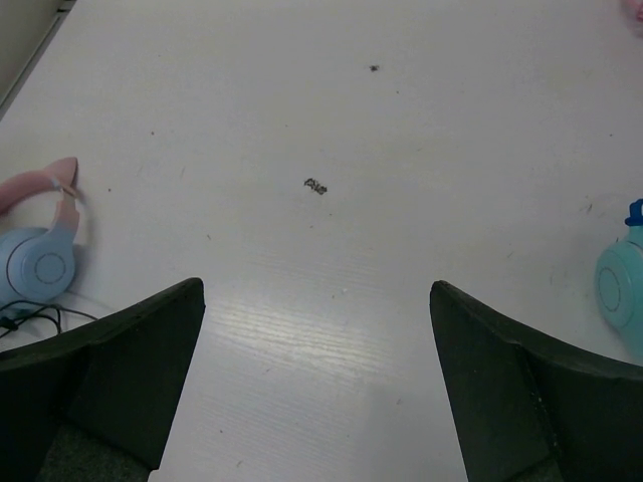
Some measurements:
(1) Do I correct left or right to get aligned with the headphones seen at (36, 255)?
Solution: left
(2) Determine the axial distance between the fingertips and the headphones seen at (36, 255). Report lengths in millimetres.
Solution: approx. 167 millimetres
